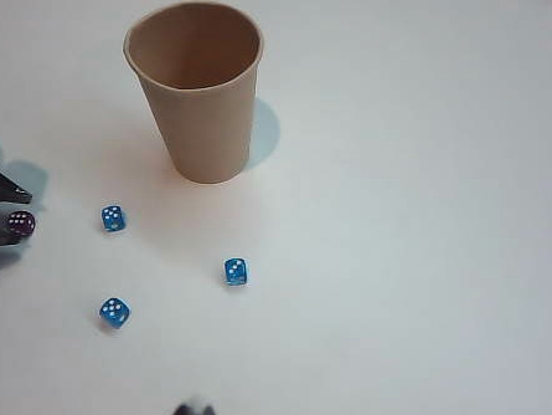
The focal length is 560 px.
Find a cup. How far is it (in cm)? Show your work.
Position in the image: (195, 52)
Opposite edges: (175, 5), (245, 161)
Size in pixels = √((245 - 175)² + (161 - 5)²) = 171 px
Actual size ≈ 10.3 cm
Distance from the camera = focal length × actual size / size in pixels = 560 × 10.3 / 171 = 33.7 cm
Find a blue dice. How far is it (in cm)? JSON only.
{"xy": [114, 312], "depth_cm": 30.5}
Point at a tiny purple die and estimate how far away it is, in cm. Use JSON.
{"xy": [21, 223], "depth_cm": 34.4}
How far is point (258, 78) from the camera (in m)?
0.422
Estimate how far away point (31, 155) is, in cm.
38.8
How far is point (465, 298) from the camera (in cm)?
31.2
